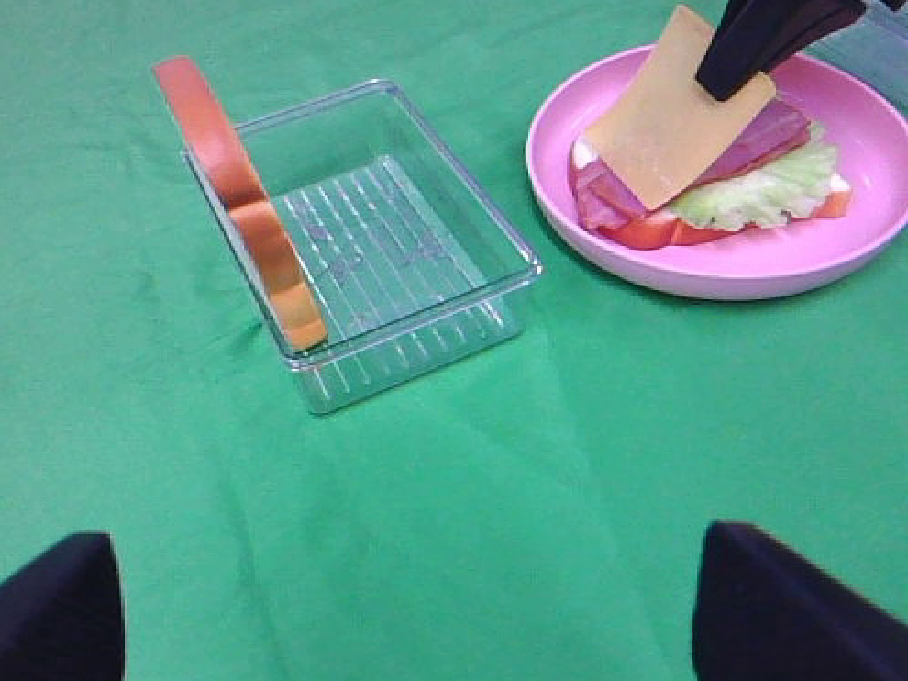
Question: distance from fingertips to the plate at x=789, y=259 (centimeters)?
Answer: about 42.4 centimetres

